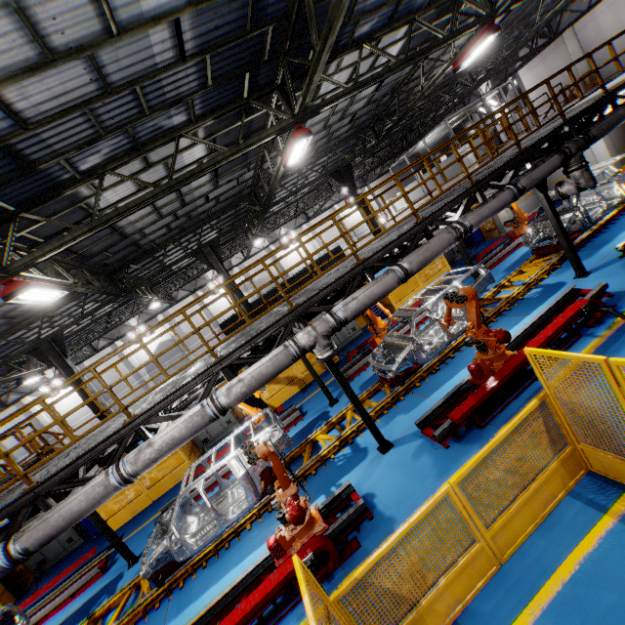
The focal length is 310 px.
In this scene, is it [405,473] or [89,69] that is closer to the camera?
[89,69]

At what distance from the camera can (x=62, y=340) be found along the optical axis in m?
13.3

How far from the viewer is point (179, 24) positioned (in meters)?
4.95

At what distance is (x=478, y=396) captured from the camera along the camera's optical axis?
6.56m

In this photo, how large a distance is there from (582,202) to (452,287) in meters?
8.36

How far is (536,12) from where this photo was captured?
16.3 meters

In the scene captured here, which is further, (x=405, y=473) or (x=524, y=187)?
(x=524, y=187)

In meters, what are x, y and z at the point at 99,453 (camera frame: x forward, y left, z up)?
(6.07, 4.14, -2.74)

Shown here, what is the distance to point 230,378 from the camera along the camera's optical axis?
22.1ft

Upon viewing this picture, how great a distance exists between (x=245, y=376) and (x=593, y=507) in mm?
5773

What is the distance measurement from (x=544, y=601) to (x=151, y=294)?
72.3 feet

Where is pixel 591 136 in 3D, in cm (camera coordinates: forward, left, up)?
(879, -784, 496)

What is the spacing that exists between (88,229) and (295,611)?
8.55 meters

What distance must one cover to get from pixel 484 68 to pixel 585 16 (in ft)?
21.7

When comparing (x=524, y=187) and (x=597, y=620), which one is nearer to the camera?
(x=597, y=620)

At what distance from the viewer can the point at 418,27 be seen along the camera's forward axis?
1009 centimetres

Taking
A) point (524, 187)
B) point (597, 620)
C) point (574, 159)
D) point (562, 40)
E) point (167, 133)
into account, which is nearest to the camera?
point (597, 620)

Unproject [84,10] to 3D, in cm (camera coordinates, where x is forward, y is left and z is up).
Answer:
(405, 296, 392)

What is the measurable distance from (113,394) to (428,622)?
631cm

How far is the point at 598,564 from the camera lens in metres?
3.77

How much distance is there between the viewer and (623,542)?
150 inches

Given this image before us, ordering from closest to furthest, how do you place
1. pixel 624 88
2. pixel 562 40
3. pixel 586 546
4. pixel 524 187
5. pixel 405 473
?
1. pixel 586 546
2. pixel 405 473
3. pixel 524 187
4. pixel 624 88
5. pixel 562 40

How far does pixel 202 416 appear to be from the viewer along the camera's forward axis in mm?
6070
